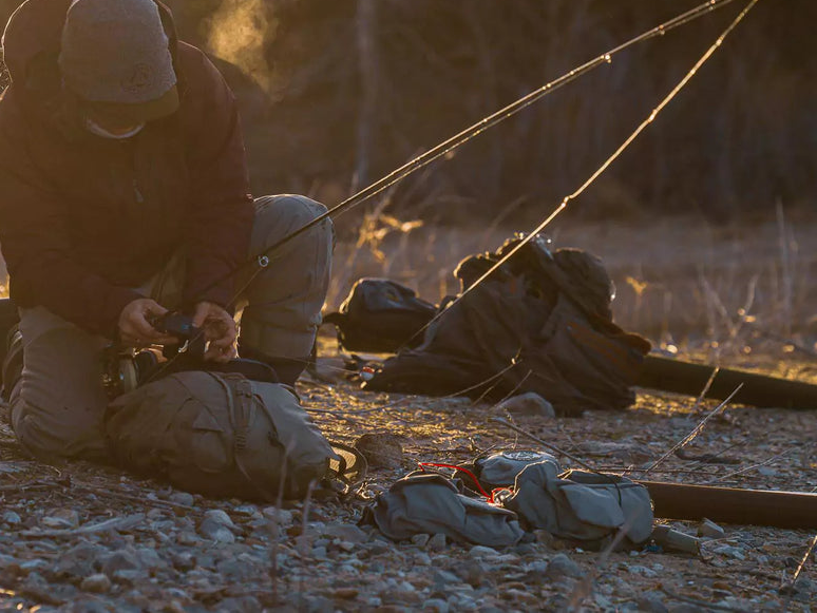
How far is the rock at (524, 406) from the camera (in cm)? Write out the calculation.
Edge pixels: (492, 409), (556, 413)
True size: about 25.8 cm
Size in the image = sqrt((556 - 492)^2 + (413 - 409)^2) = 64 px
Focal length: about 1370 px
Distance = focal length * true size / size in the image = 1370 * 25.8 / 64 = 552.3 cm
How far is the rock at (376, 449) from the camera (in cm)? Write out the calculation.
Edge pixels: (354, 447), (402, 447)
True size: about 14.9 cm
Size in the image = 402 - 354 = 48 px
Distance = focal length * true size / size in the image = 1370 * 14.9 / 48 = 425.3 cm
